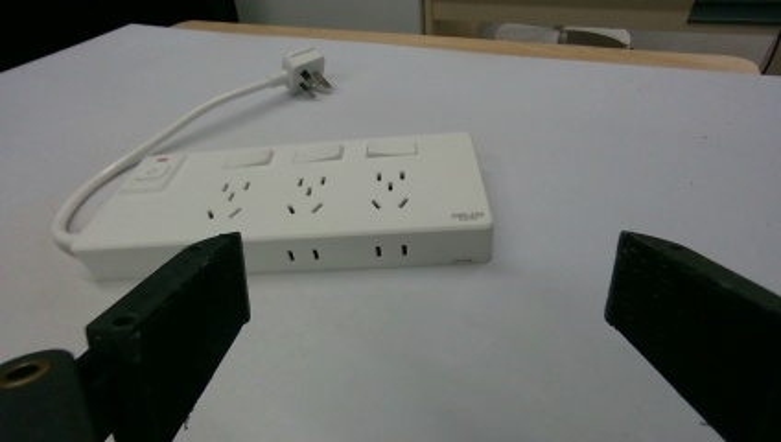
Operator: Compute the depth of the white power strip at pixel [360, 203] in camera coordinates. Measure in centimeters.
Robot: Estimated at 20.3 centimeters.
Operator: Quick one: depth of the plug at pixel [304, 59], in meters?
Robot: It's 0.345 meters away.
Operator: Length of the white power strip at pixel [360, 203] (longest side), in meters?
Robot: Best guess, 0.206 meters.
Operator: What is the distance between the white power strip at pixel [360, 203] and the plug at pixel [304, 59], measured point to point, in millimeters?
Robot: It comes to 201 millimeters.
